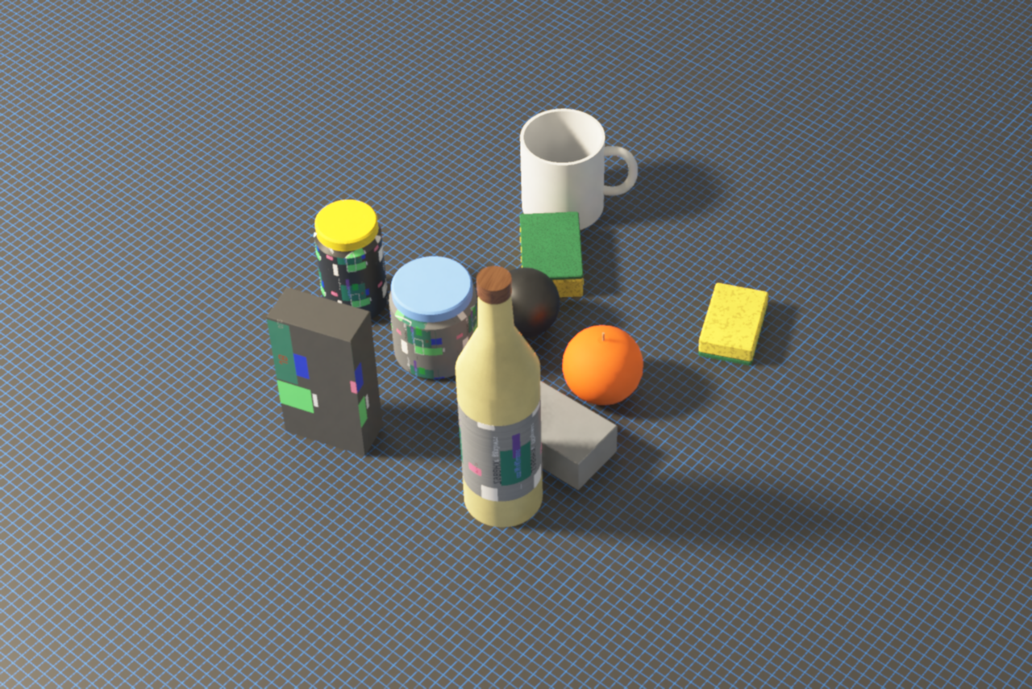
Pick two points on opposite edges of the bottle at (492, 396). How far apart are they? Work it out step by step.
Physical size ≈ 7.4 cm
Opposite edges: (458, 397), (540, 395)
Size in pixels = √((540 − 458)² + (397 − 395)²) = 82 px
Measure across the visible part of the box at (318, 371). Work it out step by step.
Physical size ≈ 9.8 cm
Opposite edges: (277, 376), (375, 365)
Size in pixels = √((375 − 277)² + (376 − 365)²) = 99 px
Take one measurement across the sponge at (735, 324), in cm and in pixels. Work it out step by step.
Physical size ≈ 5.7 cm
Opposite edges: (706, 317), (760, 331)
Size in pixels = √((760 − 706)² + (331 − 317)²) = 56 px
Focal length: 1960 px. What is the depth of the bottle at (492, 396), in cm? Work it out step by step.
Distance = focal length × physical size / size in pixels = 1960 × 7.4 / 82 = 176.9 cm
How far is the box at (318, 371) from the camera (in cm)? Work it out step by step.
Distance = focal length × physical size / size in pixels = 1960 × 9.8 / 99 = 194.0 cm
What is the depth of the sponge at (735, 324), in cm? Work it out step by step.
Distance = focal length × physical size / size in pixels = 1960 × 5.7 / 56 = 199.5 cm
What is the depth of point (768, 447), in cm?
193.3
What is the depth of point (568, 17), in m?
2.40
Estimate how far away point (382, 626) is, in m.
1.80
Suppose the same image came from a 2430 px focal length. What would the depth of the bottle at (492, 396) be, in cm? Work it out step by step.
Distance = focal length × physical size / size in pixels = 2430 × 7.4 / 82 = 219.3 cm
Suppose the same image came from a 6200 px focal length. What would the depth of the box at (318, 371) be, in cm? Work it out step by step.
Distance = focal length × physical size / size in pixels = 6200 × 9.8 / 99 = 613.7 cm
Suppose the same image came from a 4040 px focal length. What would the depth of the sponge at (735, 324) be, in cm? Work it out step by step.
Distance = focal length × physical size / size in pixels = 4040 × 5.7 / 56 = 411.2 cm
